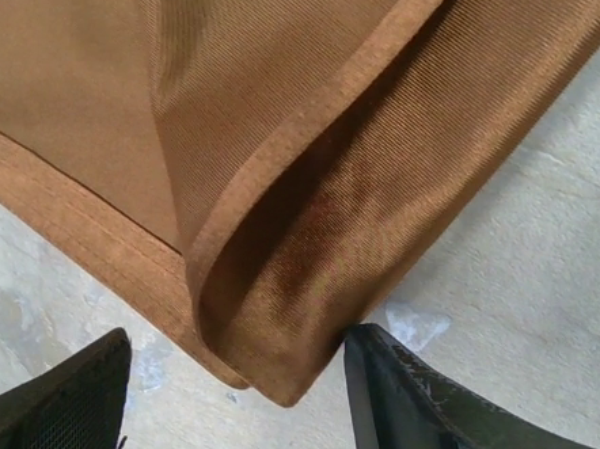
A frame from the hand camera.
How far must you still advance to be level with the cloth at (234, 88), in millimetres? Tell me briefly. Approx. 33mm.
Sideways adjustment for the cloth, in millimetres? Tell me briefly. Something like 2mm left.
